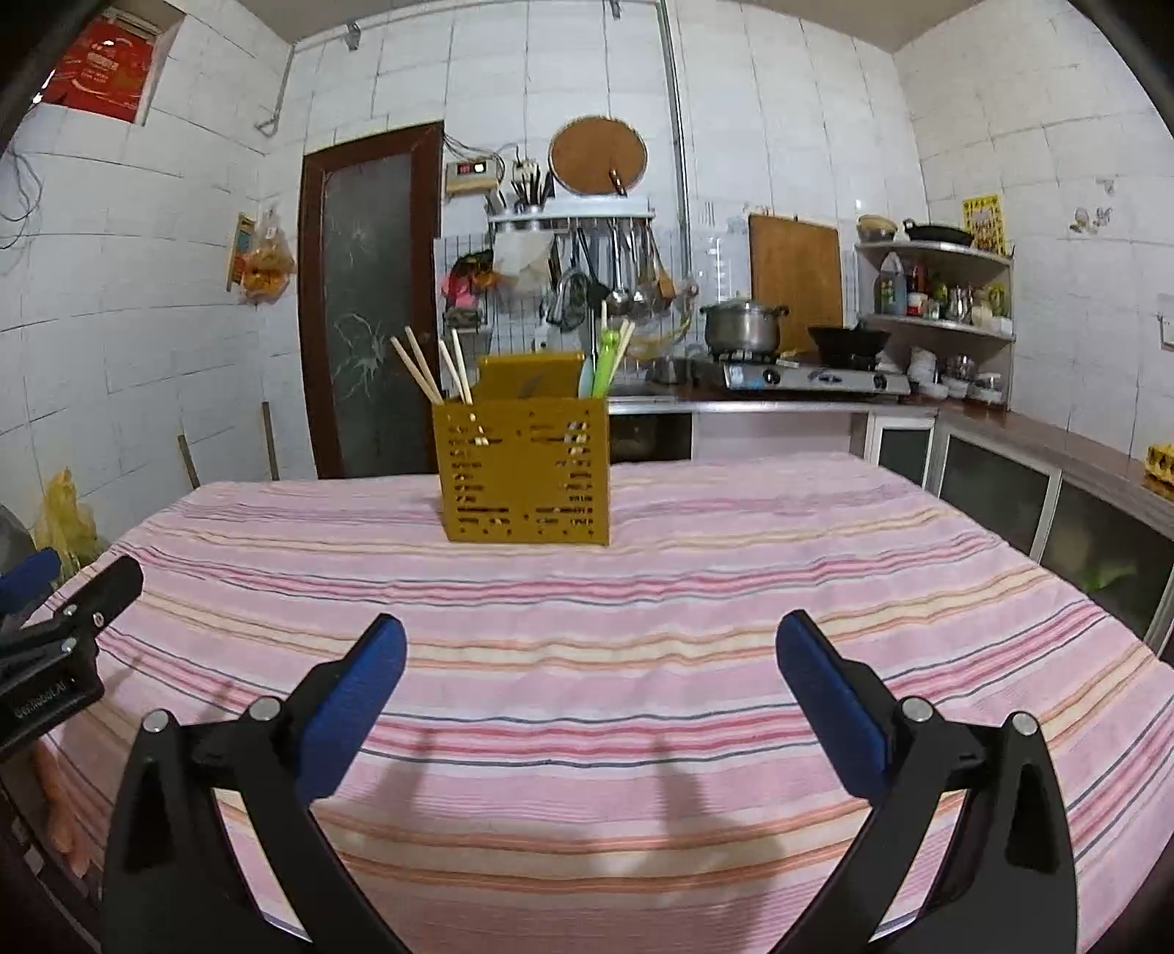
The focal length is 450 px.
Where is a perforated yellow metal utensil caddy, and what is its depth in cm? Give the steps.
Position in the image: (523, 468)
Endpoints: (439, 471), (607, 471)
Span in pixels = 607 - 439 = 168 px
Real span ≈ 14.9 cm
Depth = focal length · real span / span in pixels = 450 · 14.9 / 168 = 39.9 cm
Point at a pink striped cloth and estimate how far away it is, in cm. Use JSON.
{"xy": [593, 763], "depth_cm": 17.5}
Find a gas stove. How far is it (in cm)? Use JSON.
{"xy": [731, 376], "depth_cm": 119.2}
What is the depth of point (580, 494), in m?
0.39
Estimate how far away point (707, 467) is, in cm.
54.8
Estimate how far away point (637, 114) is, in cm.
134.4
